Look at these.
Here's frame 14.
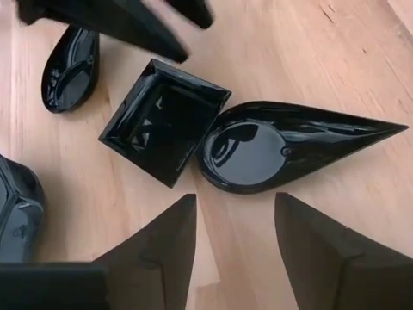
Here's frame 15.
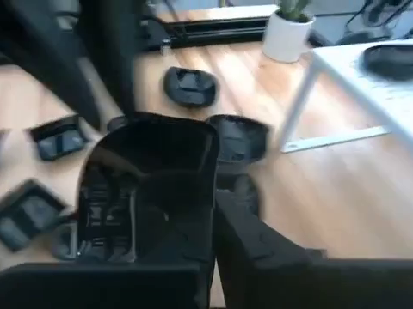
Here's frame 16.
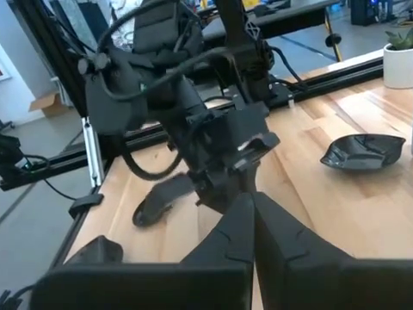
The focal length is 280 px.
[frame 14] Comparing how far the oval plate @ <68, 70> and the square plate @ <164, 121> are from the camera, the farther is the oval plate.
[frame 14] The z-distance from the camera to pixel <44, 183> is 20 centimeters.
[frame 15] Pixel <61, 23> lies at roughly 10 centimeters from the camera.
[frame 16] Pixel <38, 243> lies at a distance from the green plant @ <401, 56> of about 222 centimeters.
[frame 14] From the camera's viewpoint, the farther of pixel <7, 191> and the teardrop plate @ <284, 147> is pixel <7, 191>.
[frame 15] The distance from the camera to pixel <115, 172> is 13 centimeters.
